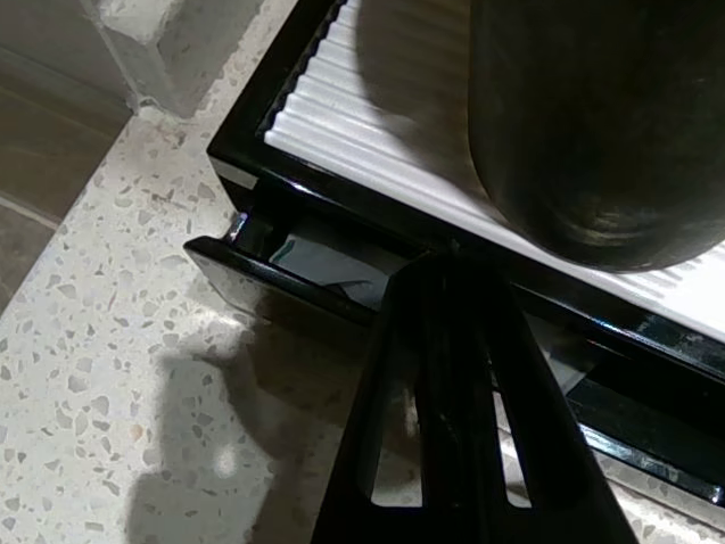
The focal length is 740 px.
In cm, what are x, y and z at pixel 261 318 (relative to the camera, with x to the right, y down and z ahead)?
(-2.9, 1.3, 21.1)

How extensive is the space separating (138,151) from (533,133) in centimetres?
15.1

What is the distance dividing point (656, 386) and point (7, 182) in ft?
1.59

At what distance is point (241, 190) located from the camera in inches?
6.34

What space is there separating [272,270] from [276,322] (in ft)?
0.13

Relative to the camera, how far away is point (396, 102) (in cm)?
15.8

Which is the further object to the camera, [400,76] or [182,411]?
[182,411]

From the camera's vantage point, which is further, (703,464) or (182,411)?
(182,411)

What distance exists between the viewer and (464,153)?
0.15 meters

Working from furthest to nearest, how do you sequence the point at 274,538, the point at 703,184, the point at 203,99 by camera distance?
1. the point at 203,99
2. the point at 274,538
3. the point at 703,184

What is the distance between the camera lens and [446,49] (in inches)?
6.38

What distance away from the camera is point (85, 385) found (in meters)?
0.21

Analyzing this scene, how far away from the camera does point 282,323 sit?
19.0 cm

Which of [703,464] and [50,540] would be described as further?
[50,540]

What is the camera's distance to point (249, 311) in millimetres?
195

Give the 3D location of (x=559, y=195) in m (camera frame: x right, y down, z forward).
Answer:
(0.032, -0.012, 0.122)

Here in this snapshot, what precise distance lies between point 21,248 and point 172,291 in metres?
0.34

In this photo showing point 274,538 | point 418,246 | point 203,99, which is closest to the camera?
point 418,246

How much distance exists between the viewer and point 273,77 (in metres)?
0.16

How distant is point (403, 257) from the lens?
0.500 ft

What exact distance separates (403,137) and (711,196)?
6.5cm

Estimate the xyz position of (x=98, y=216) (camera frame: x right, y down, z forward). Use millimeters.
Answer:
(-79, -16, 224)

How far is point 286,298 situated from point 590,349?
64 millimetres
